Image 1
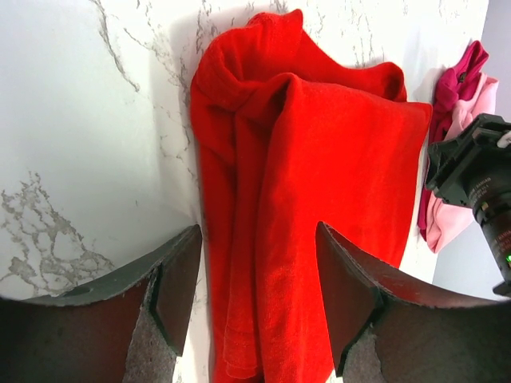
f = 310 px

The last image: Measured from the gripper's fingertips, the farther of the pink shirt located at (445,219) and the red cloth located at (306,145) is the pink shirt.
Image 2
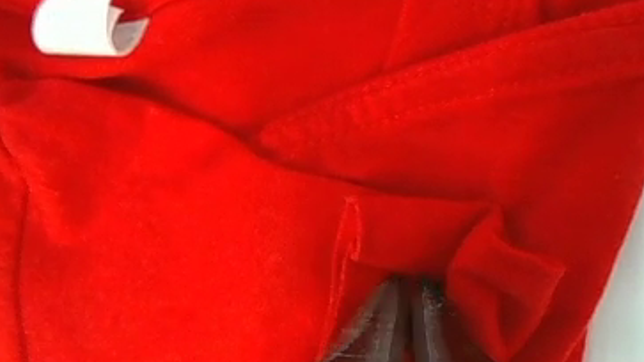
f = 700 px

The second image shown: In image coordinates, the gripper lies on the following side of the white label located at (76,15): right.
